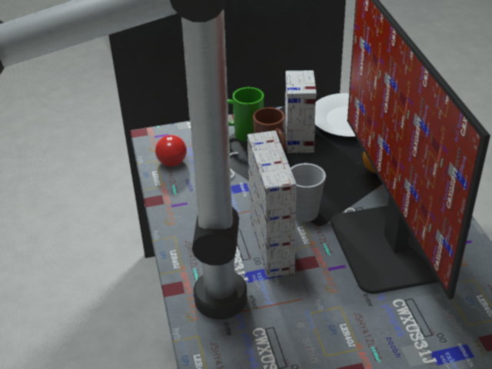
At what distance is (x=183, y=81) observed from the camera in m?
2.08

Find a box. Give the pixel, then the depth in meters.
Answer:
(272,203), 1.250 meters

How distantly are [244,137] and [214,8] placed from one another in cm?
78.9

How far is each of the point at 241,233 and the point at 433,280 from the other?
38.2 centimetres

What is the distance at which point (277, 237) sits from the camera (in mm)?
1305

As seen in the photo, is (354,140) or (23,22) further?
(354,140)

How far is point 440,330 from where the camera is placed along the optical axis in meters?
1.26

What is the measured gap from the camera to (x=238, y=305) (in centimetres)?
128.1

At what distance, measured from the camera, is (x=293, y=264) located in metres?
1.36

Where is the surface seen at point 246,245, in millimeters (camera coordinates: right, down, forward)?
(1, 121, 1433)

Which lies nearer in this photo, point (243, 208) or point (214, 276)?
point (214, 276)

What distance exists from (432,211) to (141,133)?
82.3cm

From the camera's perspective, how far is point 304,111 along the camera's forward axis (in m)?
1.59

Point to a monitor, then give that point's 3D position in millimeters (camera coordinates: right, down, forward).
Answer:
(409,161), at (273, -38, 1213)

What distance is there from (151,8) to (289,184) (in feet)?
1.40

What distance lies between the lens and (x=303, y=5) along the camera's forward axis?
2.02m

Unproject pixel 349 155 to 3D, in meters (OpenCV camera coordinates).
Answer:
(0.235, -0.065, 1.650)

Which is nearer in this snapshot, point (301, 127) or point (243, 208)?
point (243, 208)

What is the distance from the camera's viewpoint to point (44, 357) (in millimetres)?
2159
